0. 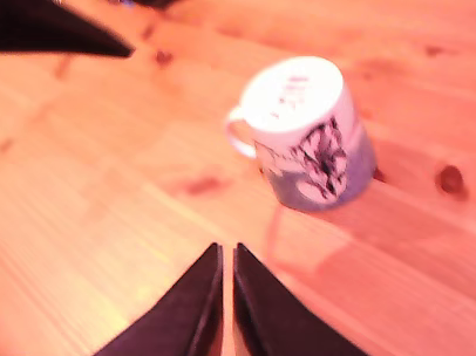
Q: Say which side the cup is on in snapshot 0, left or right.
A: right
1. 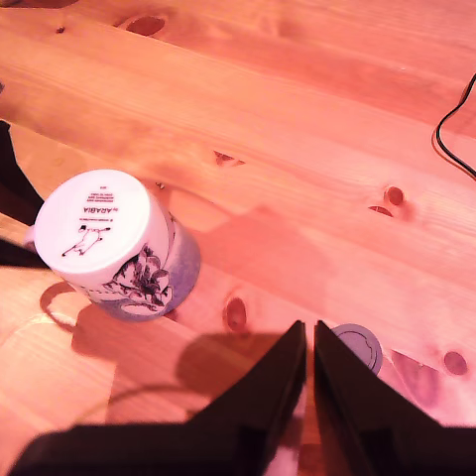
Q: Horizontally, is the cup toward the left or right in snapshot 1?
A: left
